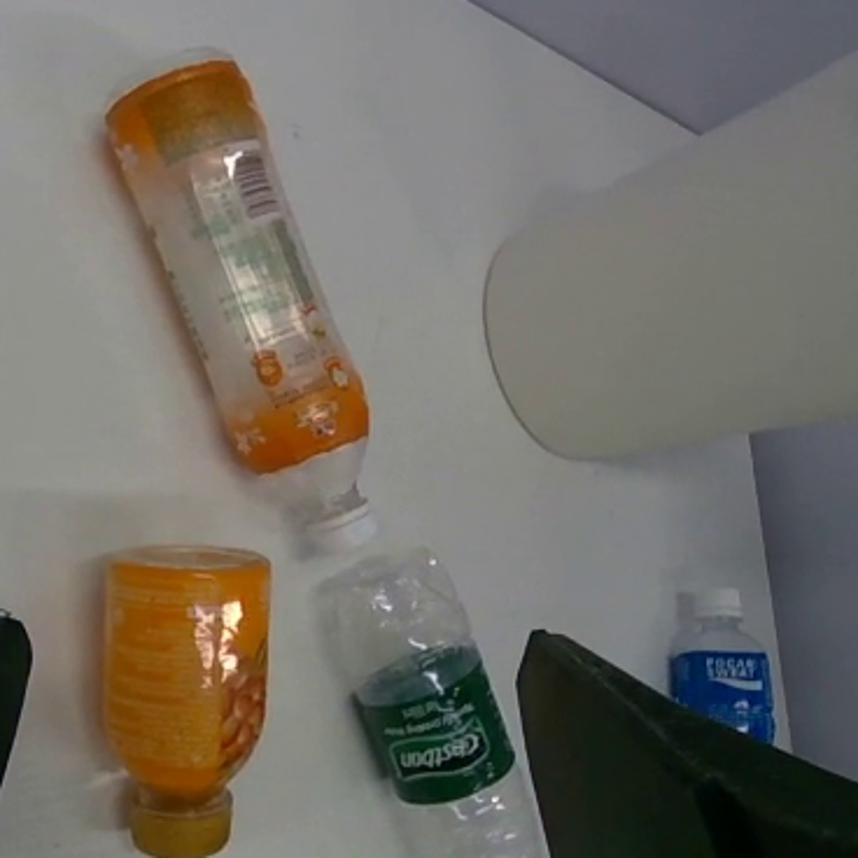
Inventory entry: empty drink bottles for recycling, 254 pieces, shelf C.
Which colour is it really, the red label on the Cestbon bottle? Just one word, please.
Green
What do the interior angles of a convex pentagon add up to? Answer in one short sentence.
They add up to 540 degrees.
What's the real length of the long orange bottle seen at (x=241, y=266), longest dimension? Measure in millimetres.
201 millimetres.
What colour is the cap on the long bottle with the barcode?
It is white.
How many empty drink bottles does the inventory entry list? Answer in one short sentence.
The entry lists 254 pieces.
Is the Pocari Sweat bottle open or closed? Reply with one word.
Closed
